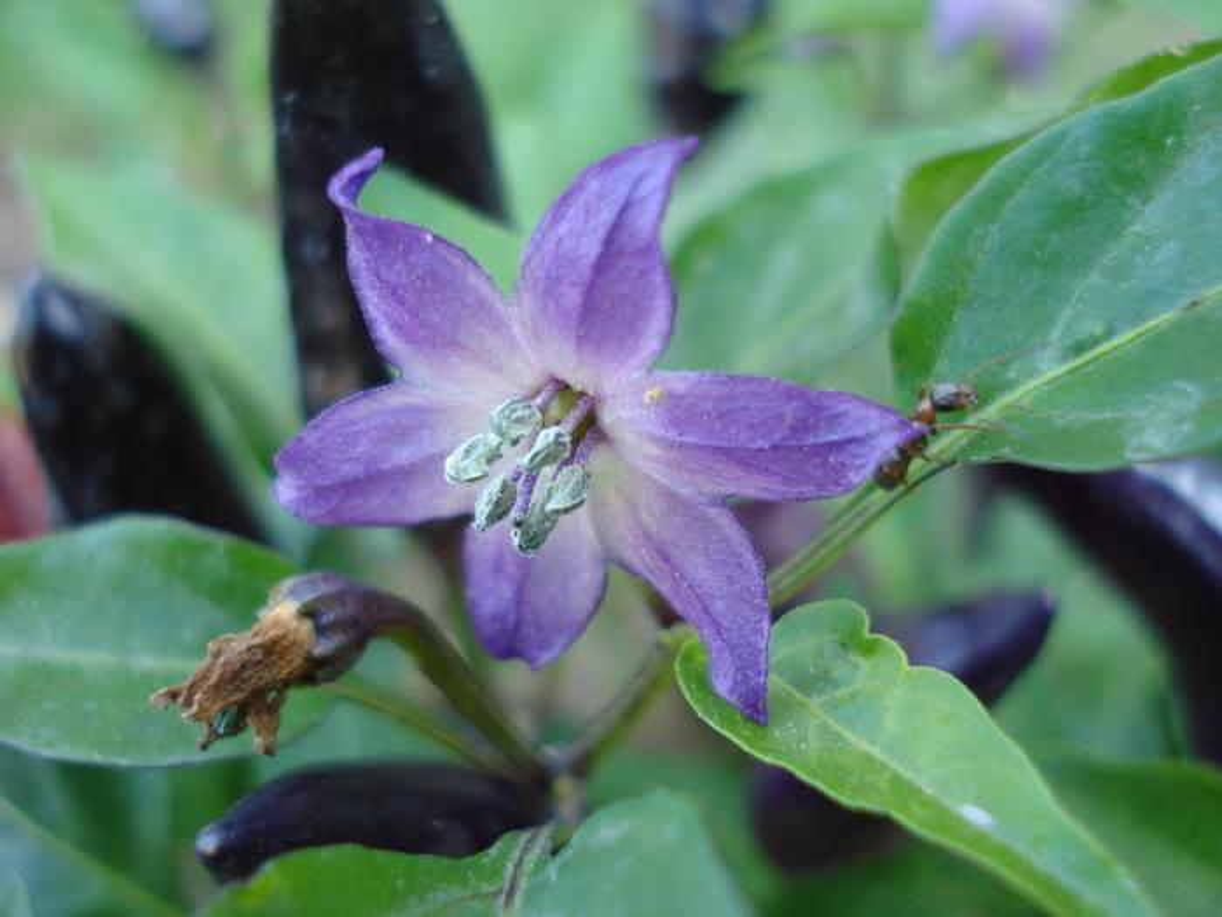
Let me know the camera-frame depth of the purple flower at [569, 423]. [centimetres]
6.6 cm

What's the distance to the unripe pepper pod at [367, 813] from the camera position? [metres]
0.068 m

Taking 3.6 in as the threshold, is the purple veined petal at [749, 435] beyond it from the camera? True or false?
false

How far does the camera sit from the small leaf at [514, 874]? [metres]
0.066 m

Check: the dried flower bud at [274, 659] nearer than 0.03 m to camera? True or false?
false

